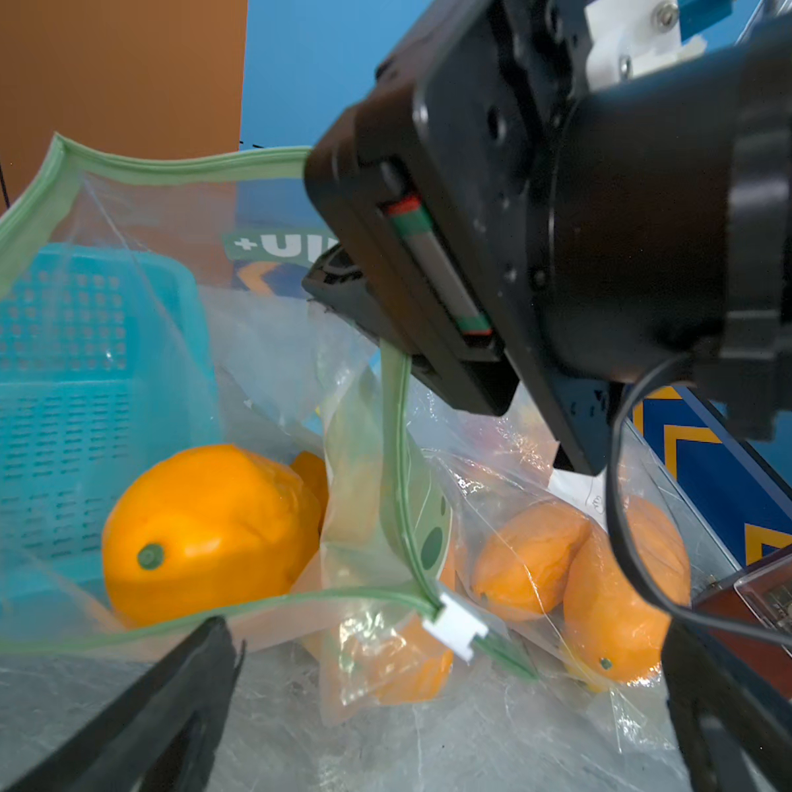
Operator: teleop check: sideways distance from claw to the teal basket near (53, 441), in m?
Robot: Left 0.299 m
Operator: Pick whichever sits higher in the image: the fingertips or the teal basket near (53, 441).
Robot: The teal basket near (53, 441)
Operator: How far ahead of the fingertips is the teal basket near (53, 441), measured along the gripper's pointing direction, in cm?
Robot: Approx. 21.8 cm
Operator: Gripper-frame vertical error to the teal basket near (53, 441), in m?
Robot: Down 0.095 m
